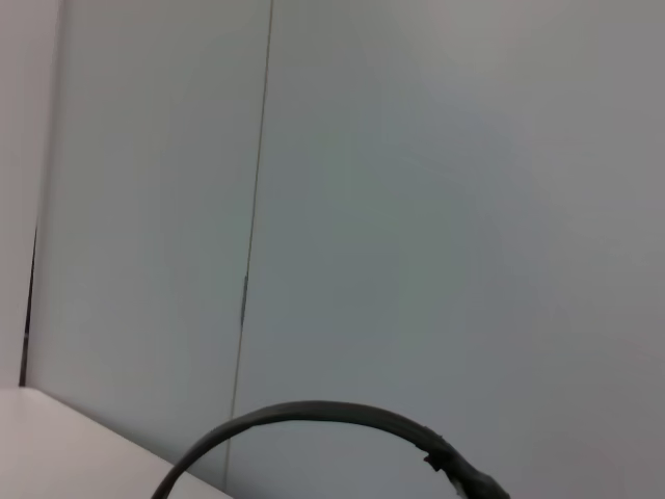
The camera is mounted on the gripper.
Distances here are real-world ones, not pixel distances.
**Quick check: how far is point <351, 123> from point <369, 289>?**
The distance separating point <351, 123> and point <369, 289> is roughly 13.5 cm.

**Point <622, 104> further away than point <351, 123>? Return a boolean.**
False

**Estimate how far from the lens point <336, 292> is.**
Point <336, 292> appears at a camera distance of 51.9 cm.

